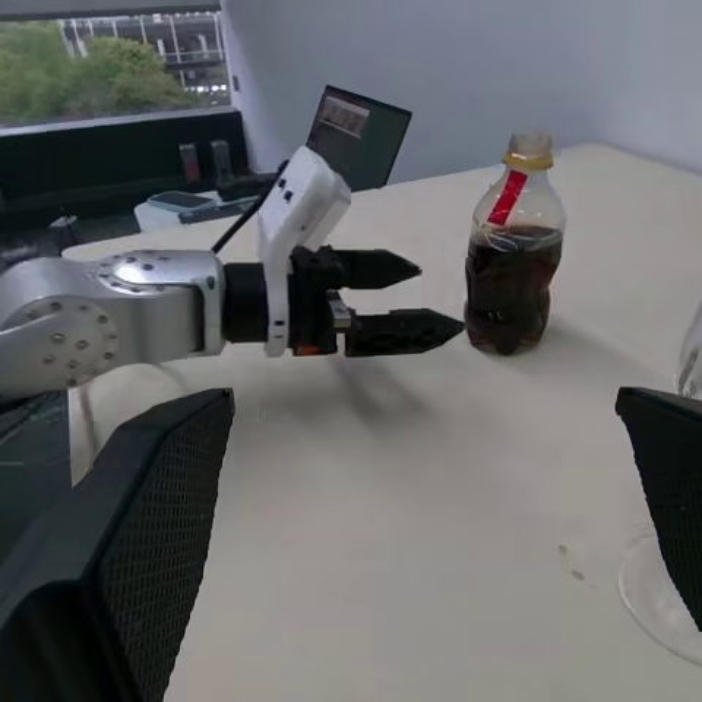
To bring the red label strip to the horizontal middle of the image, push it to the left.
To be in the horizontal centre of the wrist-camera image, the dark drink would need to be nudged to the left.
